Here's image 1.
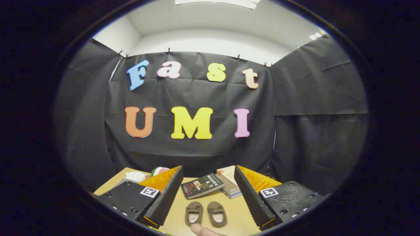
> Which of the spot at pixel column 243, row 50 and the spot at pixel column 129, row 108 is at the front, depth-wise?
spot at pixel column 129, row 108
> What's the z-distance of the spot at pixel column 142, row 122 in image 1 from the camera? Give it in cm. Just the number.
80
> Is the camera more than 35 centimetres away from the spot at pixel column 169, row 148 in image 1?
Yes
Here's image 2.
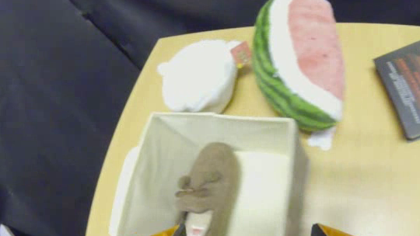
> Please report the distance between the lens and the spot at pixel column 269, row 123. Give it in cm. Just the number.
25
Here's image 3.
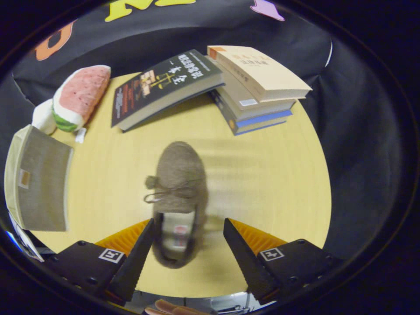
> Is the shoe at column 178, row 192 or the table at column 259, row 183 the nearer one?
shoe
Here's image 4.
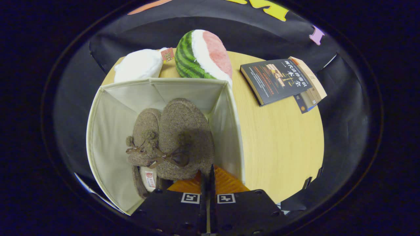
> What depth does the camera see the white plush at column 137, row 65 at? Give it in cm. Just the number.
18
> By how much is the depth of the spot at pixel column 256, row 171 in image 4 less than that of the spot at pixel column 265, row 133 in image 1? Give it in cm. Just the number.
76
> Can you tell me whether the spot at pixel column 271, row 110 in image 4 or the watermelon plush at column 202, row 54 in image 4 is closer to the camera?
watermelon plush at column 202, row 54 in image 4
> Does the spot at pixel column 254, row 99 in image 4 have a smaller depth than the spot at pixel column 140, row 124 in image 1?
Yes
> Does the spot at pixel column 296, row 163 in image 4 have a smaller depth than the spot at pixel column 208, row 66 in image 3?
No
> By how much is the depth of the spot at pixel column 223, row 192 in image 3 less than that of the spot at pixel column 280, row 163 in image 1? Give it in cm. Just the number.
57
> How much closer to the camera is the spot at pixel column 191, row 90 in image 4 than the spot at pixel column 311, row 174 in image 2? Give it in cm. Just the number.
22
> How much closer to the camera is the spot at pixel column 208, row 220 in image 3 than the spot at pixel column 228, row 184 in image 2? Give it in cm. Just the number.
12
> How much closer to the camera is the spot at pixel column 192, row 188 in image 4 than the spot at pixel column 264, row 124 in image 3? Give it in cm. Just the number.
23
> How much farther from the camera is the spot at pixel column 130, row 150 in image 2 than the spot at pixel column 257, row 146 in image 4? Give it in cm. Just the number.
27
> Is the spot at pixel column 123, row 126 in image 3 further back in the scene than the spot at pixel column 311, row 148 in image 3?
No
